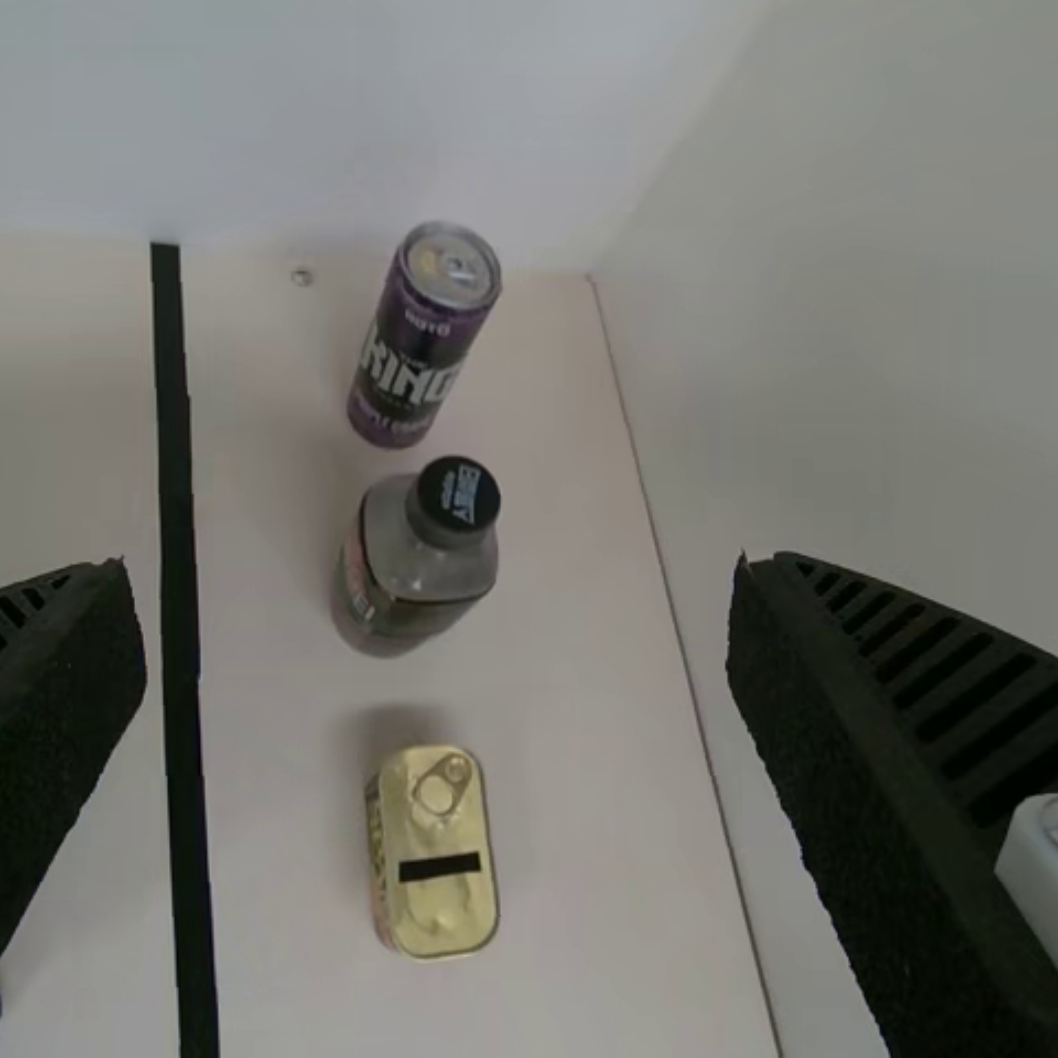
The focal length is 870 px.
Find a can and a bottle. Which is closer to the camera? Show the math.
Can: pixel (444, 274), depth ≈ 44.2 cm
Bottle: pixel (419, 541), depth ≈ 39.0 cm
Compare the depths: 39.0 < 44.2
Closer to the camera: bottle
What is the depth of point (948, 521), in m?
0.388
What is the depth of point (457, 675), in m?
0.518
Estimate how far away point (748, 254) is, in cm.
50.8
